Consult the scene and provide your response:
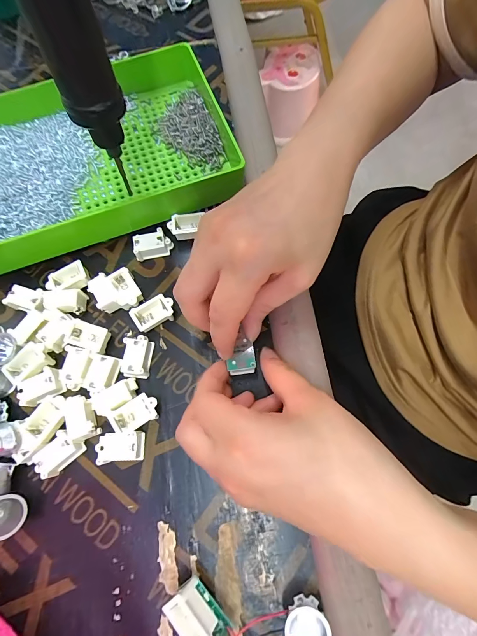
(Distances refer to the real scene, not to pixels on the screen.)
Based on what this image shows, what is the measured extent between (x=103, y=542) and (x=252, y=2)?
3.902 ft

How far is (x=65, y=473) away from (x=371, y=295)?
28.1cm

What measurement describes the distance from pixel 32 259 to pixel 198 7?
1.092ft

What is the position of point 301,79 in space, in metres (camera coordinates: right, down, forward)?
(0.210, -0.797, 1.040)

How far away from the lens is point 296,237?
0.16 meters

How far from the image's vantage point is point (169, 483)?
0.20 meters

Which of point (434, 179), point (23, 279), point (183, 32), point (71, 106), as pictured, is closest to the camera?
point (71, 106)

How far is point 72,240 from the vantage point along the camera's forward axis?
23.4cm

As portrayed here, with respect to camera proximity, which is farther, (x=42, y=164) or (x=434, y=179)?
(x=434, y=179)

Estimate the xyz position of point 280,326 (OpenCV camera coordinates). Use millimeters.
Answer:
(30, 6, 219)

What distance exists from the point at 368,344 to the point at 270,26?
1.57m

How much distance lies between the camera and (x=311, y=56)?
108.5 cm

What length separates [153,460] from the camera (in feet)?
0.67

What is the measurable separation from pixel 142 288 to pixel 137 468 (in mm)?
129

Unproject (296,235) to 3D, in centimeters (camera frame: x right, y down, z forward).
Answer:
(3.0, -4.3, 16.2)

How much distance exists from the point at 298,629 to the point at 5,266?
29.4cm

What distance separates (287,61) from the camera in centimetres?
108.0

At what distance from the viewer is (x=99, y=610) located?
0.18 meters

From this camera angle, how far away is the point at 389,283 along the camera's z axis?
0.947 feet

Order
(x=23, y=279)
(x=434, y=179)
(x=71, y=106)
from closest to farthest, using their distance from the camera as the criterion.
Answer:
(x=71, y=106), (x=23, y=279), (x=434, y=179)

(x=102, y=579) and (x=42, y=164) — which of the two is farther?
(x=42, y=164)

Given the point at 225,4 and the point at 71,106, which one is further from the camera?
the point at 225,4

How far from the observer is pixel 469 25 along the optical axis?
21.7 centimetres
